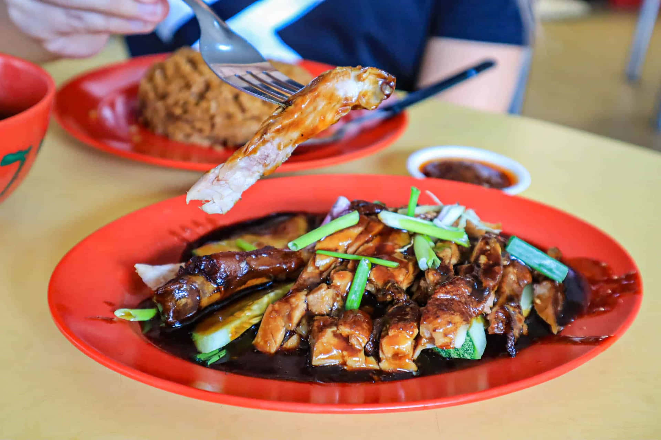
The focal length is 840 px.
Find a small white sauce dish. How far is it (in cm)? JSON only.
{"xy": [470, 155], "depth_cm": 52.5}
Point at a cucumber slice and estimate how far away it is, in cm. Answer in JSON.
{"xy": [234, 320], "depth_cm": 35.7}
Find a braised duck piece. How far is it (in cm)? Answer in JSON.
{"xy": [291, 130], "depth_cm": 34.7}
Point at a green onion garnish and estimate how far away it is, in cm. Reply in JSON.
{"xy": [423, 228], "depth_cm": 39.0}
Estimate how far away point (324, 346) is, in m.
0.34
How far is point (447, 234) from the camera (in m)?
0.39
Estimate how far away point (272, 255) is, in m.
0.39
